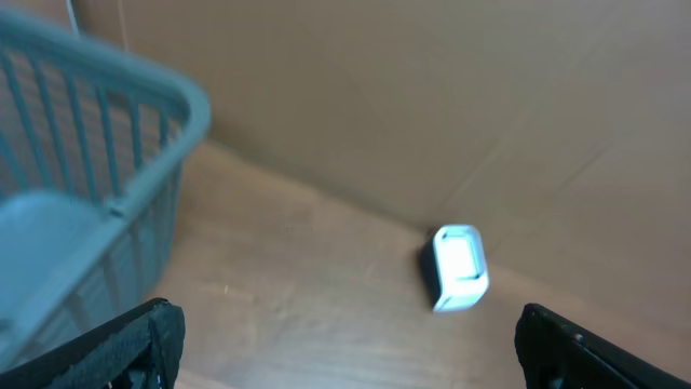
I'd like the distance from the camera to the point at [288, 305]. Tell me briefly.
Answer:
The distance from the camera to the point at [288, 305] is 0.517 meters.
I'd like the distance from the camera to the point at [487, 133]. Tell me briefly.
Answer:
The distance from the camera to the point at [487, 133] is 0.544 meters.
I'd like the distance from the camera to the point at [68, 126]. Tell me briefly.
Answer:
The distance from the camera to the point at [68, 126] is 0.413 meters.
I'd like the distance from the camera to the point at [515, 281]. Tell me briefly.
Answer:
The distance from the camera to the point at [515, 281] is 0.682 meters.
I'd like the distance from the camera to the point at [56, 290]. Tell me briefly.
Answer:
The distance from the camera to the point at [56, 290] is 0.203 meters.
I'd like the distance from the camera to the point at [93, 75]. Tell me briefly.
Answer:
The distance from the camera to the point at [93, 75] is 0.349 meters.
